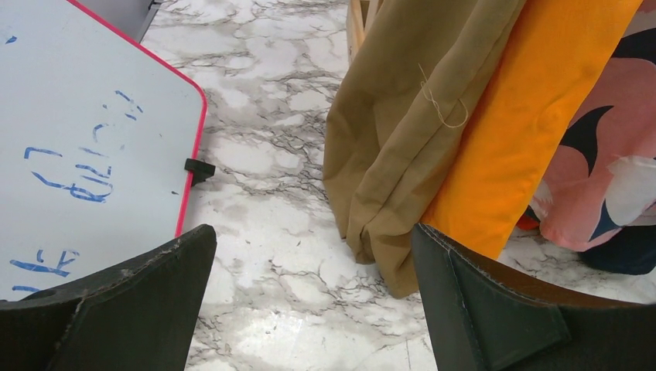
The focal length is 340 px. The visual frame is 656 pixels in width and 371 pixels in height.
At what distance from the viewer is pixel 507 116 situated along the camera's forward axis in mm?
204

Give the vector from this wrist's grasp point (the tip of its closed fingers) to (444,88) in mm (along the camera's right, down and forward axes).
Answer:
(77, -82, 57)

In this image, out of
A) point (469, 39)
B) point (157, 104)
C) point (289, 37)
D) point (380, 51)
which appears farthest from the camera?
point (289, 37)

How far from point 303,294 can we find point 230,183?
157 mm

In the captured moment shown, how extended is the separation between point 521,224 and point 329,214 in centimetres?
22.9

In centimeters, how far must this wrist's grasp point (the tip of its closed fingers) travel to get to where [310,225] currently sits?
23.2

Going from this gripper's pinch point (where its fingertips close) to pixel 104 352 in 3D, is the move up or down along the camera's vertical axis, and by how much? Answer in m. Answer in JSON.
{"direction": "down", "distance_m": 0.017}

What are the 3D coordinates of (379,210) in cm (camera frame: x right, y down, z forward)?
(4.6, 2.0, 32.0)

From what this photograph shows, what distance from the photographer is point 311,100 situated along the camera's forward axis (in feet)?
1.54

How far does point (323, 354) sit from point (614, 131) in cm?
28.9

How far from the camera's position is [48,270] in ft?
0.79

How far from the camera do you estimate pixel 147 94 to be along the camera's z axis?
0.34 meters

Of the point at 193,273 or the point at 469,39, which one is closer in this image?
the point at 193,273

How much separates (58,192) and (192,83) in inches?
7.56

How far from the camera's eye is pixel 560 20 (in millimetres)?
169

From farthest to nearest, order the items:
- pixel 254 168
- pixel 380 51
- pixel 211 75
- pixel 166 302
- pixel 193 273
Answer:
pixel 211 75, pixel 254 168, pixel 380 51, pixel 193 273, pixel 166 302

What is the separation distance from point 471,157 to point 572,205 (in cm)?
8.7

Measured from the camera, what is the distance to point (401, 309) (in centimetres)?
34.2

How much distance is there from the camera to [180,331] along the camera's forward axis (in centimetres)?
11.2

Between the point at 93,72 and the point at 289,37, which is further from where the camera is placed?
the point at 289,37

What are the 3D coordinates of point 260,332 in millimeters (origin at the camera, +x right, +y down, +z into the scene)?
(-68, 138, 321)

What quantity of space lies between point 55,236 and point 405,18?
0.30 m

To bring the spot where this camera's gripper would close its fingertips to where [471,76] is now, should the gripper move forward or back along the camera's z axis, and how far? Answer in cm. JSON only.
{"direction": "forward", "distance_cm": 5.0}

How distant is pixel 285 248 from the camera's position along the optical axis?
36.3 cm

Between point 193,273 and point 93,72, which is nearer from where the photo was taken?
point 193,273

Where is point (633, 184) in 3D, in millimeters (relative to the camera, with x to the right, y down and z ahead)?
(199, -4, 218)

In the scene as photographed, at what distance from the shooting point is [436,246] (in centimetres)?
11.7
